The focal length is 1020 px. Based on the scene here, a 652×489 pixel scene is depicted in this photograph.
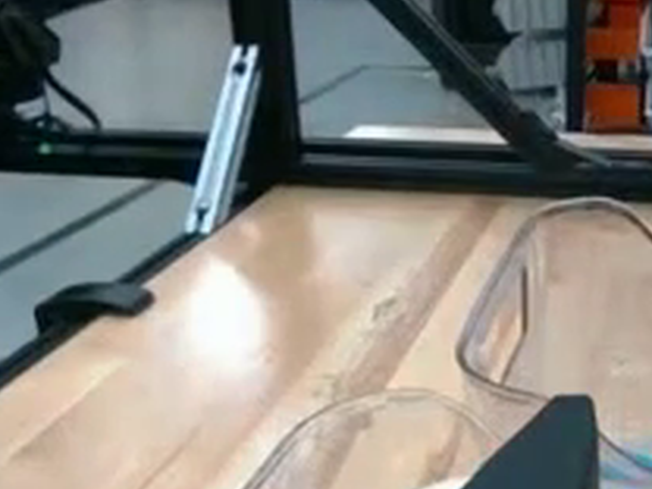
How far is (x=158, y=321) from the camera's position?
1.915 ft

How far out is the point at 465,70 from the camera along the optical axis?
2.347 feet

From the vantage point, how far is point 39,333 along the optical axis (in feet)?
1.909

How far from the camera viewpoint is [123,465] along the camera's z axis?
44.9cm

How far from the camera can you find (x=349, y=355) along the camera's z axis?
0.522 meters

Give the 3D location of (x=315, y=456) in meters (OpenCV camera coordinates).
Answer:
(-0.003, 0.089, 0.436)

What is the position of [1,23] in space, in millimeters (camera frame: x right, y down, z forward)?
(-233, -164, 818)

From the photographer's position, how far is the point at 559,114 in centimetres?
260.8

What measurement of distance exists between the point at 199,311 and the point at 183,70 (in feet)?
12.429

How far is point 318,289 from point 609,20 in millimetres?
2081

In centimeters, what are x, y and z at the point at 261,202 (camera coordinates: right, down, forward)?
(-4.2, -3.1, 76.2)

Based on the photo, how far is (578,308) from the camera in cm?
54.8

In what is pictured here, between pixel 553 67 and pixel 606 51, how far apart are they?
0.500ft

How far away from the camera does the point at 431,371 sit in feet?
1.637

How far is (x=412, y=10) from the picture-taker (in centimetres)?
71.3

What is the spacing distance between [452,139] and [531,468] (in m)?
0.739
